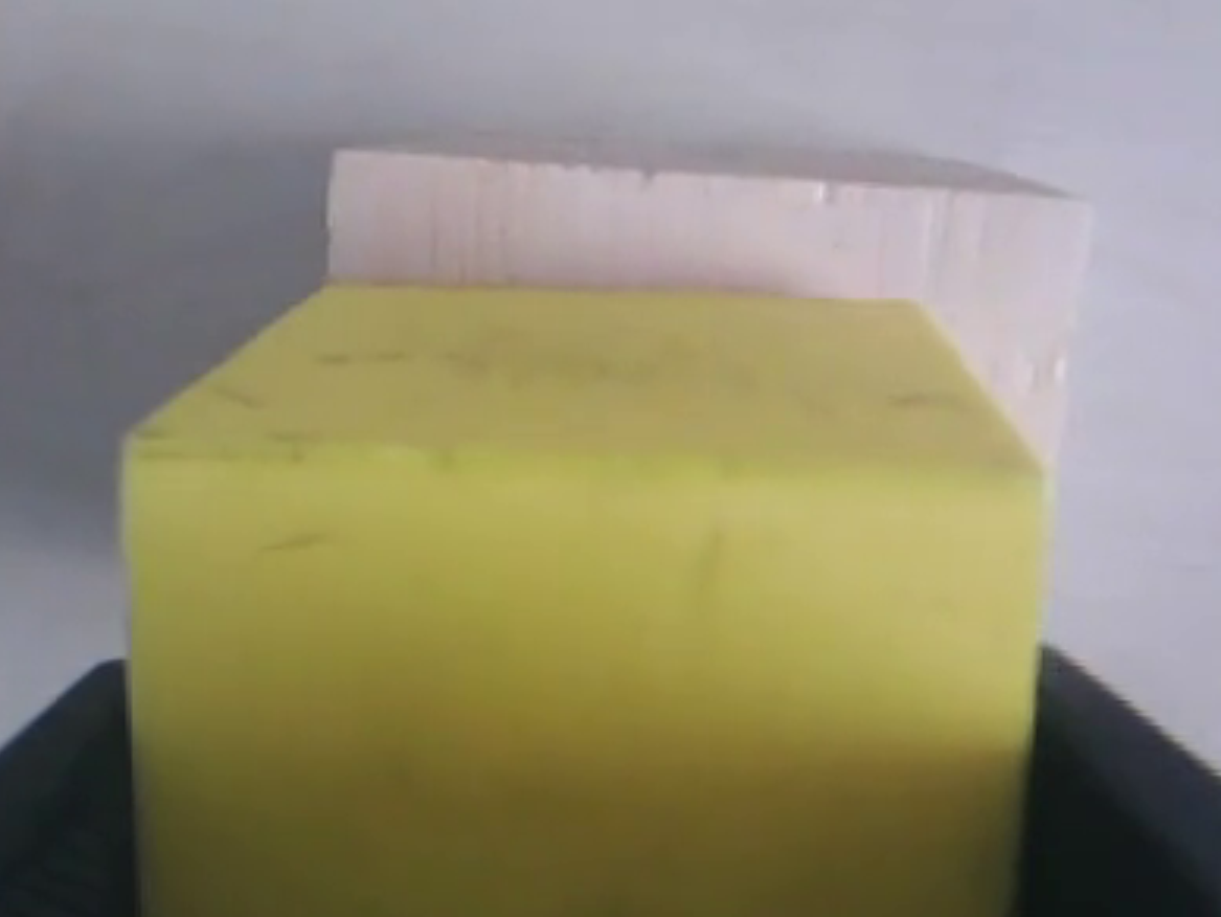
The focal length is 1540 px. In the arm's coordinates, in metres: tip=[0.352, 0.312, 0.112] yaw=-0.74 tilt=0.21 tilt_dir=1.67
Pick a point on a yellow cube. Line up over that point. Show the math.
Yellow cube: at (582, 632)
Spot straight below the gripper: (683, 377)
Error right in the image: about 0.003 m
Error up in the image: about 0.022 m, after correcting for the viewing angle (in raw pixels, the point is below the landing spot)
Image right, in the arm's axes = (cos(yaw), sin(yaw)) = (cos(-0.74), sin(-0.74)) = (0.738, -0.674)
Image up, in the arm's axes = (-sin(yaw), cos(yaw)) = (0.674, 0.738)
Move = error right * image right + error up * image up = 0.003 * (0.738, -0.674) + 0.022 * (0.674, 0.738) = (0.017, 0.014) m
New position = tip + move = (0.352, 0.312) + (0.017, 0.014) = (0.369, 0.326) m
Length of the move = sqrt(0.017^2 + 0.014^2) = 0.022 m
Lined up before moving (within 0.02 m)? 0.022 >= 0.02, so no
